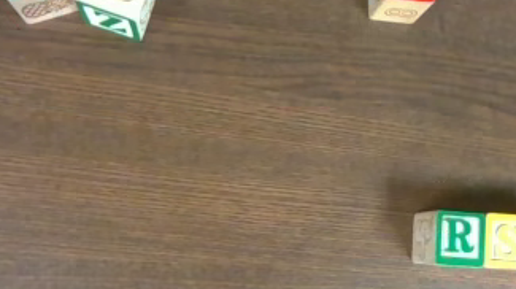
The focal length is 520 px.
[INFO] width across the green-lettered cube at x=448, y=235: 40 millimetres.
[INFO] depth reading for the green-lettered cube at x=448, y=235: 281 millimetres.
